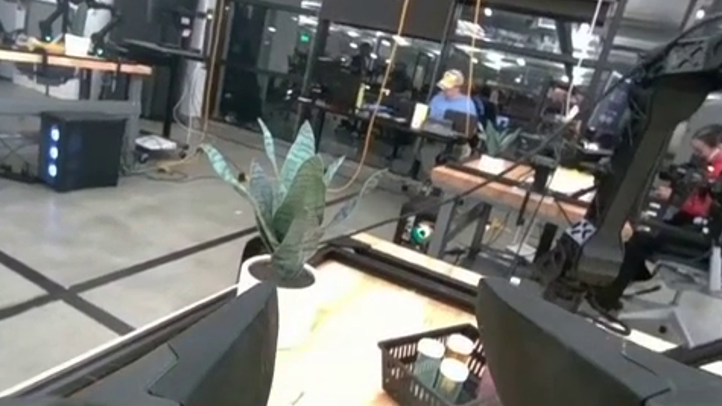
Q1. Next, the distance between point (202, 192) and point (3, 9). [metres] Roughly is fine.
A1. 1.59

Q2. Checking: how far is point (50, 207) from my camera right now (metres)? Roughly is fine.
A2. 2.65

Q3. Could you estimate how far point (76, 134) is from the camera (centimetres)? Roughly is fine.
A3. 291

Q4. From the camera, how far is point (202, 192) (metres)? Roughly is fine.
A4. 3.52

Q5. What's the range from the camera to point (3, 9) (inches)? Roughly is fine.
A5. 106

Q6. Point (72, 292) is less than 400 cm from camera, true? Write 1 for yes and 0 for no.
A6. 1

